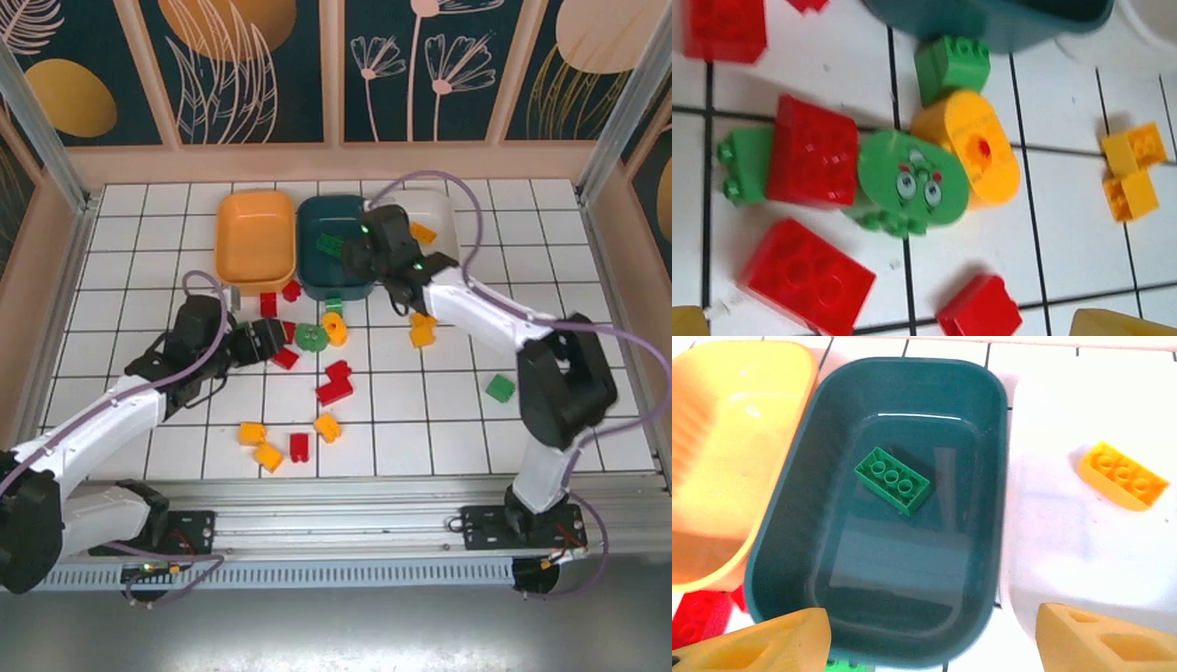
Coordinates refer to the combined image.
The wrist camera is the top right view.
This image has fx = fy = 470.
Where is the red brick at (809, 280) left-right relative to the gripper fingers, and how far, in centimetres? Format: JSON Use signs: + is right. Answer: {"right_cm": -3.1}
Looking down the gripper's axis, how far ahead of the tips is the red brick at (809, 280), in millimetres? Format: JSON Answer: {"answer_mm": 79}
